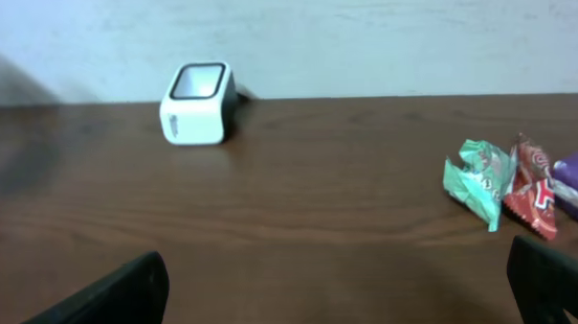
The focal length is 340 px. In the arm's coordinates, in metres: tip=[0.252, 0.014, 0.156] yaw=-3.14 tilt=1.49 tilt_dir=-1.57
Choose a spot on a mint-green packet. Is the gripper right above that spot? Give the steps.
Mint-green packet: at (479, 184)
Where the gripper would land: below the picture
Error right in the picture ≈ 0.138 m
Error up in the picture ≈ 0.200 m
Picture right, in the arm's axes = (cos(yaw), sin(yaw)) = (cos(-3.14), sin(-3.14)) = (-1.000, -0.002)
Picture up, in the arm's axes = (-sin(yaw), cos(yaw)) = (0.002, -1.000)
Move = error right × picture right + error up × picture up = 0.138 × (-1.000, -0.002) + 0.200 × (0.002, -1.000) = (-0.138, -0.200) m
New position = tip + move = (0.252, 0.014) + (-0.138, -0.200) = (0.114, -0.186) m
Length of the move = √((-0.138)² + (-0.200)²) = 0.243 m
Lined up (within 0.02 m)? 0.243 ≥ 0.02, so no
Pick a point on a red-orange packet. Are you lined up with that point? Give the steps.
Red-orange packet: at (530, 199)
Where the gripper would land: below the picture
Error right in the picture ≈ 0.178 m
Error up in the picture ≈ 0.182 m
Picture right, in the arm's axes = (cos(yaw), sin(yaw)) = (cos(-3.14), sin(-3.14)) = (-1.000, -0.002)
Picture up, in the arm's axes = (-sin(yaw), cos(yaw)) = (0.002, -1.000)
Move = error right × picture right + error up × picture up = 0.178 × (-1.000, -0.002) + 0.182 × (0.002, -1.000) = (-0.178, -0.182) m
New position = tip + move = (0.252, 0.014) + (-0.178, -0.182) = (0.074, -0.168) m
Length of the move = √((-0.178)² + (-0.182)²) = 0.255 m
Lined up (within 0.02 m)? 0.255 ≥ 0.02, so no
